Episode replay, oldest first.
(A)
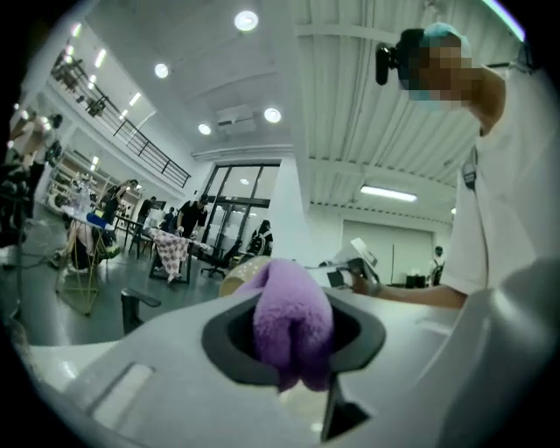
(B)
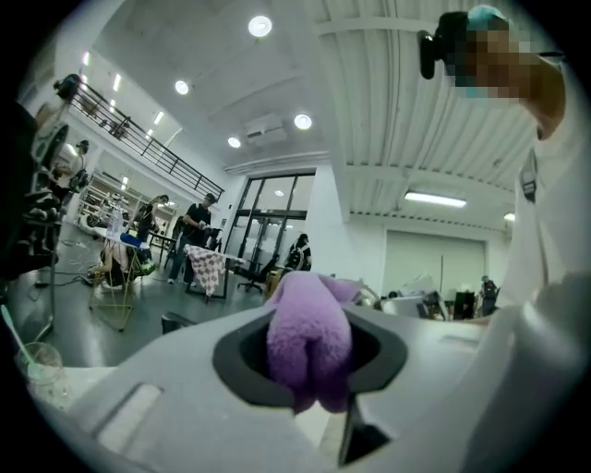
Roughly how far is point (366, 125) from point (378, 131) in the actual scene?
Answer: That's roughly 0.6 ft.
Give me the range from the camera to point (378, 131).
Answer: The depth is 4.9 ft.
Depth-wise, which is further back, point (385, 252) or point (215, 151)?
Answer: Point (215, 151) is further.
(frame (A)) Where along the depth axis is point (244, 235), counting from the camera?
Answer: I'd say 15.2 ft.
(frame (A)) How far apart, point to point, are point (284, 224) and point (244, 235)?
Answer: They're about 5.1 ft apart.
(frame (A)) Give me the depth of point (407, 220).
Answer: About 11.7 ft.
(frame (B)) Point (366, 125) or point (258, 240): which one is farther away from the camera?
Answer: Point (258, 240) lies farther out.
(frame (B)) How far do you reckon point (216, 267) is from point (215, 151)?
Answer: I get 21.8 ft.
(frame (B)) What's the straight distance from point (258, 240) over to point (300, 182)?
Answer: It's about 9.4 ft.
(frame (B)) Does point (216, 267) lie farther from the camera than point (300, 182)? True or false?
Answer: False.
